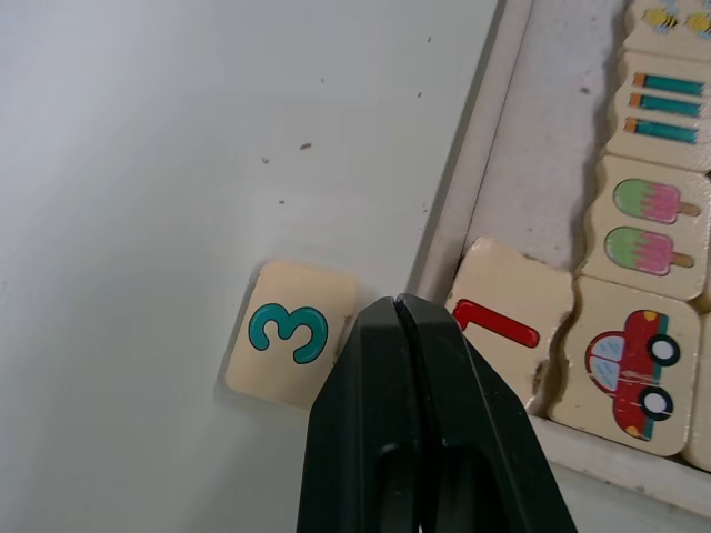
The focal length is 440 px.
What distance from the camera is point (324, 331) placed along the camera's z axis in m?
0.110

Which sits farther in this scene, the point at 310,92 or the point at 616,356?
the point at 310,92

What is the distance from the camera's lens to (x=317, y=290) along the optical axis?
11.4 cm

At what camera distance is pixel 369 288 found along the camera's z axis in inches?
4.54

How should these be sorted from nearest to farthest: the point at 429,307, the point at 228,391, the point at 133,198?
1. the point at 429,307
2. the point at 228,391
3. the point at 133,198

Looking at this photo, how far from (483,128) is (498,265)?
0.147ft

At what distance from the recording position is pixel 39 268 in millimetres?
131

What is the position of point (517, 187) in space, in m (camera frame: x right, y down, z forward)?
(0.044, -0.021, 0.119)

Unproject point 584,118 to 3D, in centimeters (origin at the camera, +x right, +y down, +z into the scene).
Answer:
(6.5, -4.2, 12.4)

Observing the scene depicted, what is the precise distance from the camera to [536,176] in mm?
120

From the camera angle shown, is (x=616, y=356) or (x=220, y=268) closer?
(x=616, y=356)

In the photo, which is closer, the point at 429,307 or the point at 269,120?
the point at 429,307

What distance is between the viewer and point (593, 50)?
132 mm

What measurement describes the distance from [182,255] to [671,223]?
130 mm

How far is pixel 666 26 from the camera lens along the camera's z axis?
128mm

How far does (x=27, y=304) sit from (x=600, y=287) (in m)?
0.158

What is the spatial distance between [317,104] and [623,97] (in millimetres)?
90

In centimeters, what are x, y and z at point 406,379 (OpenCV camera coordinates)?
(0.8, 1.8, 6.8)

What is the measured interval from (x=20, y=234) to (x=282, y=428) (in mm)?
105

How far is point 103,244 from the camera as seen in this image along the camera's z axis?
131 mm

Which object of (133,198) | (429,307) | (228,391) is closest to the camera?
(429,307)

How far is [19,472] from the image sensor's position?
0.363 feet

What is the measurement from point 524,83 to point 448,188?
0.042 metres
